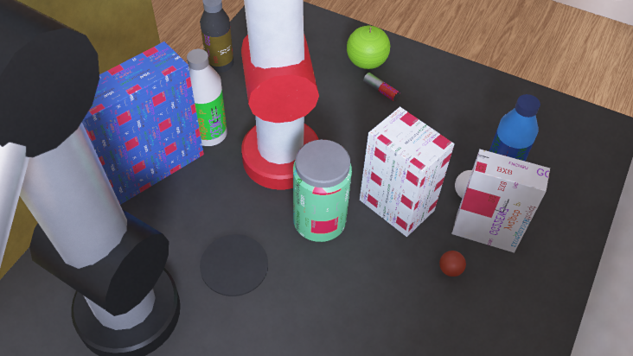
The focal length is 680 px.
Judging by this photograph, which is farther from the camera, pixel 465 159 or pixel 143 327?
pixel 465 159

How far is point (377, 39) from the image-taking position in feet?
3.731

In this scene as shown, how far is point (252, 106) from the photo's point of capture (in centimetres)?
88.3

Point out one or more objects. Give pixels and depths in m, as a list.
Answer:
- box (144, 121): 0.924 m
- battery (381, 86): 1.141 m
- bottle (207, 98): 0.990 m
- ball (452, 263): 0.929 m

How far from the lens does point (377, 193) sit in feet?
3.201

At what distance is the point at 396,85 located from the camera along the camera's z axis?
116.5cm

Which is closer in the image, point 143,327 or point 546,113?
point 143,327

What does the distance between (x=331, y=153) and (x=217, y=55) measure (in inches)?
14.15

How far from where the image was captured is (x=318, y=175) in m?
0.867

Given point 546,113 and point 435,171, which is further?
point 546,113

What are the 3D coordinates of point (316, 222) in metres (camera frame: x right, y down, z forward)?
(0.001, 0.061, 0.933)

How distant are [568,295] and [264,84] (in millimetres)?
502

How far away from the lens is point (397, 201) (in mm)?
949

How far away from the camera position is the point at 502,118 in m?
0.969

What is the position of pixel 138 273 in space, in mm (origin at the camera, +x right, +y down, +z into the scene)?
(-198, 107, 756)

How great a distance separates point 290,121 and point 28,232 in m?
0.817

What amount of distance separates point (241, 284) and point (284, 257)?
73 mm

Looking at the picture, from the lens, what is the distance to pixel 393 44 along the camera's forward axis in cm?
122.5
